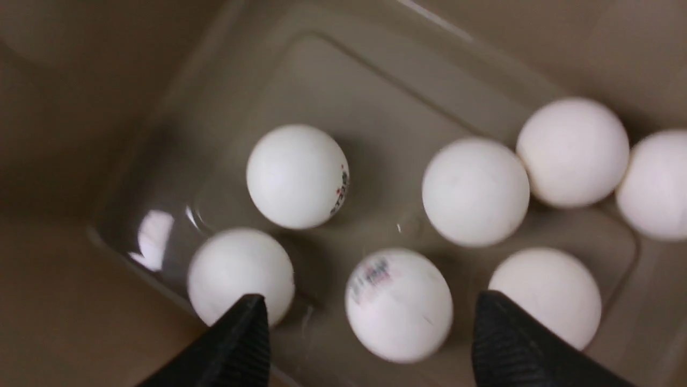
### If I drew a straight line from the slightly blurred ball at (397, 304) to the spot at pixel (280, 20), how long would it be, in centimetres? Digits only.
13.9

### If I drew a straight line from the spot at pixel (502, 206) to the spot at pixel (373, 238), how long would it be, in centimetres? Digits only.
6.2

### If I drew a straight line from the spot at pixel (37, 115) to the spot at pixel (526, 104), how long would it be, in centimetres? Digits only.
19.0

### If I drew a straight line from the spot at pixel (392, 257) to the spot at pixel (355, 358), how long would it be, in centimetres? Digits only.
5.6

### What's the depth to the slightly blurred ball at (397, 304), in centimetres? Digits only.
17.1

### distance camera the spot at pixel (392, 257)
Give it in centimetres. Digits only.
18.0

